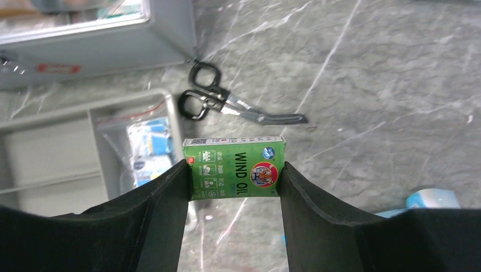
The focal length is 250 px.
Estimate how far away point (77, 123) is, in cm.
27.9
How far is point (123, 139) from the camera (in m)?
0.274
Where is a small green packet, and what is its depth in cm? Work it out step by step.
Location: (236, 164)
Edge pixels: (191, 169), (282, 166)
Size in pixels = √((282 − 191)² + (169 − 166)²) = 91 px
Real size ≈ 5.0 cm
Depth = focal length × real size ÷ size in pixels = 250 × 5.0 ÷ 91 = 13.7 cm
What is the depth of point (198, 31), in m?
0.263
